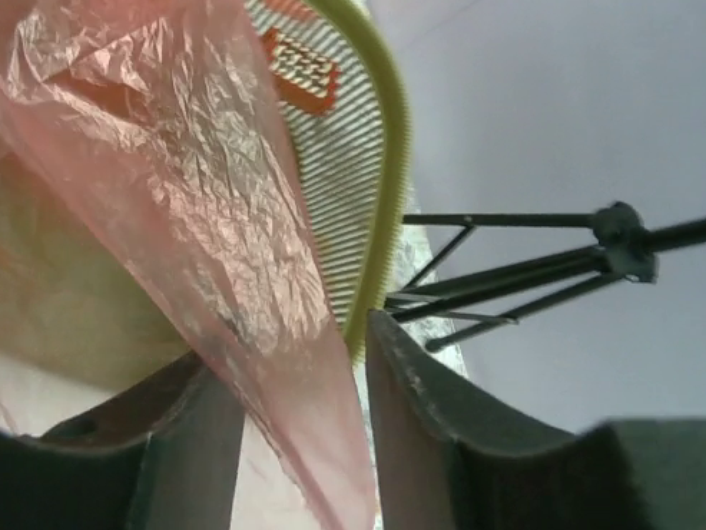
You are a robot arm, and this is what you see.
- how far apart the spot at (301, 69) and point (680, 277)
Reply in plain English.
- It comes to 453 mm.
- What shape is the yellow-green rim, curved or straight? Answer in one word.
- Curved
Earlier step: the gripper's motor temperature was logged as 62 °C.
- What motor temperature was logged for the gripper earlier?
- The gripper's motor temperature was logged as 62 °C.
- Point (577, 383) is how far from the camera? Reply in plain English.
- About 663 mm.
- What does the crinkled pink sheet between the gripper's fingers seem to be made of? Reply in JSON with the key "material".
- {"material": "thin plastic"}
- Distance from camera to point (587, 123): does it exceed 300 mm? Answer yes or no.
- Yes
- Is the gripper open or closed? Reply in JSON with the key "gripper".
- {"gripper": "open"}
